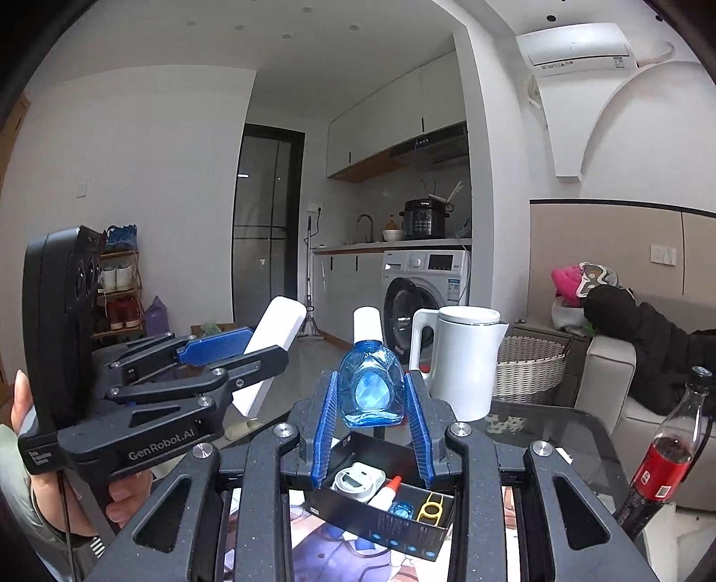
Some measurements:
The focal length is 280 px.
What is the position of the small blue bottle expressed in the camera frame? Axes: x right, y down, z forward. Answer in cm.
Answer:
[0.0, 3.3, 11.1]
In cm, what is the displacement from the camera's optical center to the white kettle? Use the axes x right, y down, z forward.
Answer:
[18.4, 4.6, 49.3]
